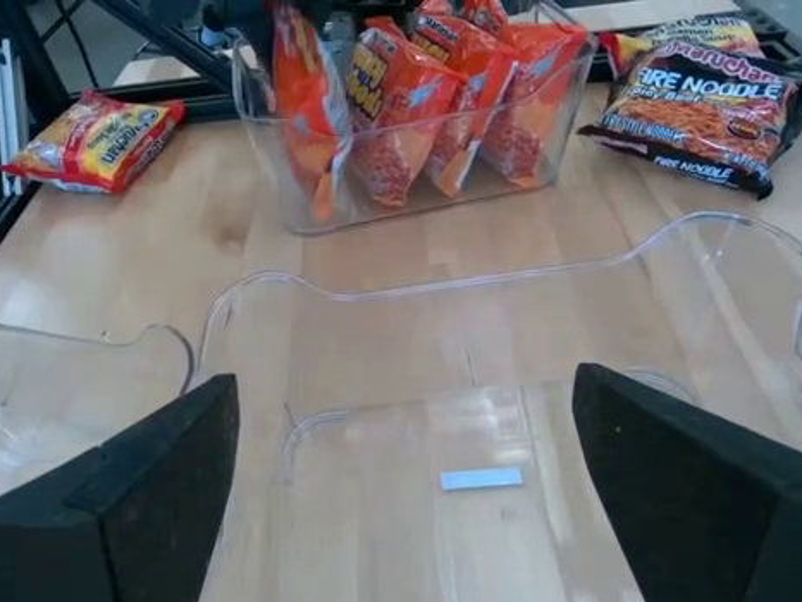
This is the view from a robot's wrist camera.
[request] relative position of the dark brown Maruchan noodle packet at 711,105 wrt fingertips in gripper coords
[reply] 10.3 inches to the right, then 2.1 inches up, then 13.6 inches forward
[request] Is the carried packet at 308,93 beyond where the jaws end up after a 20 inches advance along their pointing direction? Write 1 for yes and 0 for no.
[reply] 0
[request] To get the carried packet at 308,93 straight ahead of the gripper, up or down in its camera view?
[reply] Up
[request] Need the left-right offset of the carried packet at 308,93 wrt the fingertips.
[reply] 1.5 inches to the left
